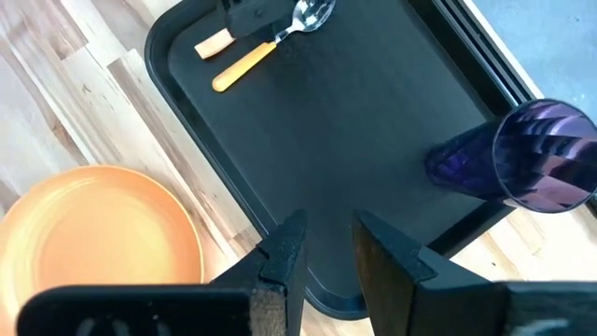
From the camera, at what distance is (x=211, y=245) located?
38.6 centimetres

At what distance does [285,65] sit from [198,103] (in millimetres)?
125

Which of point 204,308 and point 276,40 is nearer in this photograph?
point 204,308

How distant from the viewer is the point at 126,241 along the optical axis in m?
0.379

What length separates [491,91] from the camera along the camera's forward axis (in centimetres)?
39.1

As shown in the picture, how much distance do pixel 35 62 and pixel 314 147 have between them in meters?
0.384

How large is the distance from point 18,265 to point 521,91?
0.667 metres

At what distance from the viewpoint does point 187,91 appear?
0.394 metres

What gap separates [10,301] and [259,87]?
0.396m

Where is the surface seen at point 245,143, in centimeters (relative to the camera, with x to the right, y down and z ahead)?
(-7.6, -3.3, 39.2)

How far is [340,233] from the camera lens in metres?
0.388

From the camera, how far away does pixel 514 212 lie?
39.5 cm

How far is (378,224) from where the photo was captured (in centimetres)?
9.0

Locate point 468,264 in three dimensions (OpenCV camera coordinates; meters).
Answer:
(0.214, 0.125, 0.390)

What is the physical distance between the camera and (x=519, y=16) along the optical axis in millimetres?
1323

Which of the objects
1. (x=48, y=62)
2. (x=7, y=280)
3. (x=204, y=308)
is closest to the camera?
(x=204, y=308)
